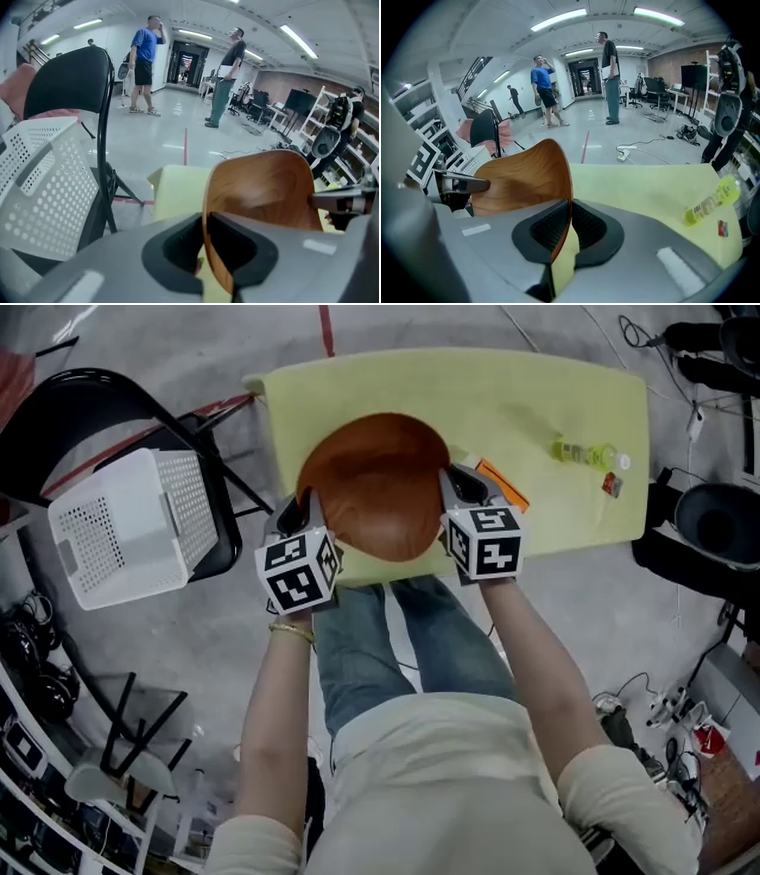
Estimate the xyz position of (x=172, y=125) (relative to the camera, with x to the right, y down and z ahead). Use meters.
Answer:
(-0.277, -0.415, 1.685)

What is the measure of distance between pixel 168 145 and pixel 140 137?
0.375 meters

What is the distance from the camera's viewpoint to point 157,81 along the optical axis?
368.4cm

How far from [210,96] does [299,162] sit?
160.08 inches

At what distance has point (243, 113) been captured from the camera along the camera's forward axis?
4.012 m

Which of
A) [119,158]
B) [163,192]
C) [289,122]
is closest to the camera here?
[163,192]

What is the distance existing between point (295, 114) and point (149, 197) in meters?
4.435

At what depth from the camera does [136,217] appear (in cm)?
56.1

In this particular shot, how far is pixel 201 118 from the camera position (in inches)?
88.48

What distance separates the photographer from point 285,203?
0.126 metres

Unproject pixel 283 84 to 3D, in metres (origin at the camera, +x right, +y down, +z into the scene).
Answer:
(3.747, -2.903, 3.049)

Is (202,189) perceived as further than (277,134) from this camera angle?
No

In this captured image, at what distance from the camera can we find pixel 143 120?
1.678 m

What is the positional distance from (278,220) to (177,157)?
1012mm

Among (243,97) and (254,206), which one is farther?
(243,97)

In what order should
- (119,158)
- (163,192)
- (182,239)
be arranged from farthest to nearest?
1. (119,158)
2. (163,192)
3. (182,239)

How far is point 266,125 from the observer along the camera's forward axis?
3.313 meters

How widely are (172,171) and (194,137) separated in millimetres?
1161

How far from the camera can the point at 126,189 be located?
1.268 ft

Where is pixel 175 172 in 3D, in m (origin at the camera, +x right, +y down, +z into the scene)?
(-0.046, 0.070, 0.350)

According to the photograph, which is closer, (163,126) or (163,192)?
(163,192)

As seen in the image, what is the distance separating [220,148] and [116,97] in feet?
10.385

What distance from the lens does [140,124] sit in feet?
5.143
